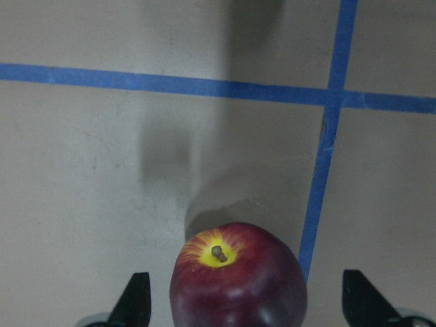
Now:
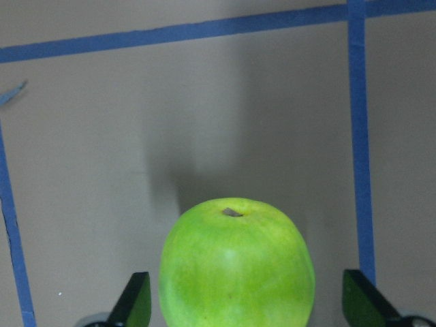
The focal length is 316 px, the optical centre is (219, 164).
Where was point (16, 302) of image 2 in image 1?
out of view
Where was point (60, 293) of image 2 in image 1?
out of view
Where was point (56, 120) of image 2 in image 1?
out of view
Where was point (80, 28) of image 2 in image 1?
out of view
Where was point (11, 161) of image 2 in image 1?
out of view
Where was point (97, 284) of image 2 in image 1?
out of view
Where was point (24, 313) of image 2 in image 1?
out of view
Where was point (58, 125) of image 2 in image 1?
out of view
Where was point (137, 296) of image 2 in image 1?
on the gripper
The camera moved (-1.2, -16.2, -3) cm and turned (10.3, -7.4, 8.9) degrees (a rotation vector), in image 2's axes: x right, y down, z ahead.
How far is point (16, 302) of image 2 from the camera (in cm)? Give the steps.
In image 1: out of view, so can't triangulate
Depth: about 22.5 cm
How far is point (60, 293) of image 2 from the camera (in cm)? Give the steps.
In image 1: out of view, so can't triangulate
Depth: about 22.2 cm
